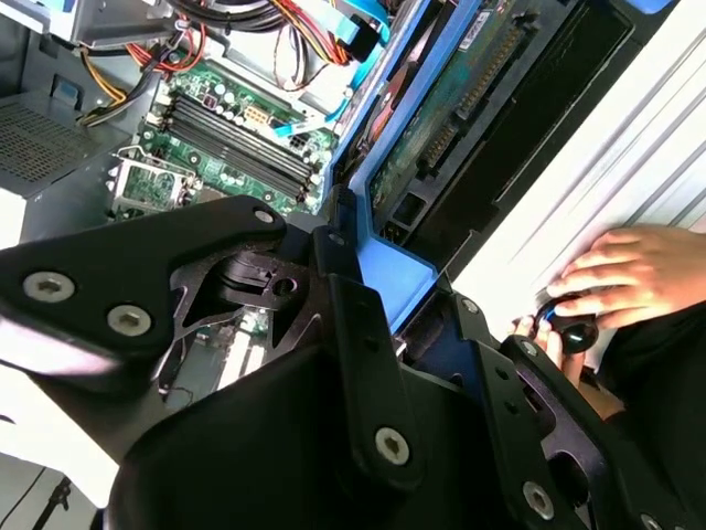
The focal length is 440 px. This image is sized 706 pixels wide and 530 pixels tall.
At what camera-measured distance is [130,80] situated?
37.4 cm

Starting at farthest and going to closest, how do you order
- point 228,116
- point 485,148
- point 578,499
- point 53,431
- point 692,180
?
point 692,180
point 228,116
point 485,148
point 578,499
point 53,431

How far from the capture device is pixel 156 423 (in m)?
0.07

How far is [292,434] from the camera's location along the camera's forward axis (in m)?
0.07

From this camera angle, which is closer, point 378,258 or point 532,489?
point 532,489

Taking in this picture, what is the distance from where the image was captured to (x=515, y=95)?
0.402ft

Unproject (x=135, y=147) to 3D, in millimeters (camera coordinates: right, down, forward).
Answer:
(-195, -104, 390)

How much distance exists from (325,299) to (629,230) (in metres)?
0.45

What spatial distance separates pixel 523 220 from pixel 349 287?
392mm

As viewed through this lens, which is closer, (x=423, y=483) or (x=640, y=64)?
(x=423, y=483)

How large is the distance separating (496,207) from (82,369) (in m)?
0.12

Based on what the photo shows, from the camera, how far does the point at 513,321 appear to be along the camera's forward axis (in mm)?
507

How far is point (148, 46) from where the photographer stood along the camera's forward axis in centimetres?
32.6

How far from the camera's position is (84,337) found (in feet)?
0.20

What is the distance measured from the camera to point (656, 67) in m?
0.37

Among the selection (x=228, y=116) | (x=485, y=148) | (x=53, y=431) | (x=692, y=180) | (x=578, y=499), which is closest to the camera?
(x=53, y=431)

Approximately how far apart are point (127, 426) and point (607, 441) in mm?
97

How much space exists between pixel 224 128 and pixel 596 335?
420mm

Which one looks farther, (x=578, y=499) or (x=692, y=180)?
(x=692, y=180)

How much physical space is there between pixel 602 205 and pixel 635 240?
4.6cm

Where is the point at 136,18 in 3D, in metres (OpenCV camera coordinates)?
(-0.139, -0.158, 0.278)

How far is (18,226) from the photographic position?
0.914ft

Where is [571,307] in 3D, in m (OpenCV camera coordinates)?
(0.228, 0.046, 0.450)
